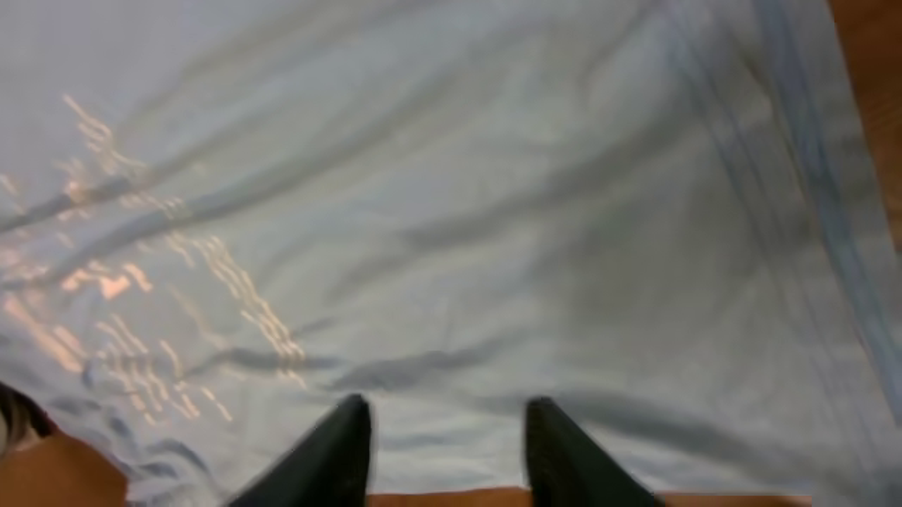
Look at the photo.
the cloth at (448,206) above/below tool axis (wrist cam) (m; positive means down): -0.010
